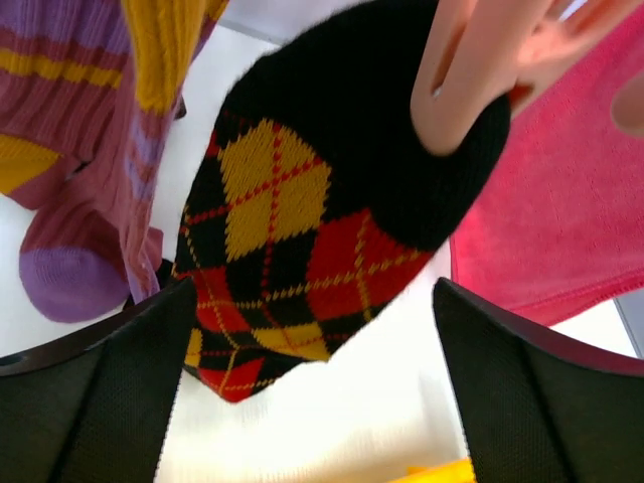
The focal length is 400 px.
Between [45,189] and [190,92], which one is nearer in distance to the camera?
[45,189]

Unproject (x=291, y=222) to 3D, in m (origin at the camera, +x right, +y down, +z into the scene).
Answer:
(-0.010, -0.006, 0.120)

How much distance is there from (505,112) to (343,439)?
0.898ft

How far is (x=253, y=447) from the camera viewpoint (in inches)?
10.41

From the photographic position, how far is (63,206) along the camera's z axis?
0.24 metres

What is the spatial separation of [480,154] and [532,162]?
0.35 metres

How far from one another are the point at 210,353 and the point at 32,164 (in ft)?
0.44

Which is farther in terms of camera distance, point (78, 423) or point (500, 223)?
point (500, 223)

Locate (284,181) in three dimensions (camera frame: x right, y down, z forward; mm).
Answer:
(-11, -18, 116)

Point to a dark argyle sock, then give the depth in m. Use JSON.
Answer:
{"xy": [302, 211], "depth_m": 0.117}

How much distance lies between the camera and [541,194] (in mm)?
379

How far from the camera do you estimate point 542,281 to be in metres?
0.36

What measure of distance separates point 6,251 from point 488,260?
41.2 centimetres

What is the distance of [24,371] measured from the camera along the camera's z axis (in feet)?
0.21

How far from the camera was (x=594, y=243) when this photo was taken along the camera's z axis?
1.092ft

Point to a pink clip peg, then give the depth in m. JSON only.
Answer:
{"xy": [473, 70], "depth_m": 0.079}

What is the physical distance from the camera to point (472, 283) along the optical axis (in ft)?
1.35

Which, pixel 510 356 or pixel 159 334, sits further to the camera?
pixel 159 334

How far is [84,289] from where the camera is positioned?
0.814ft
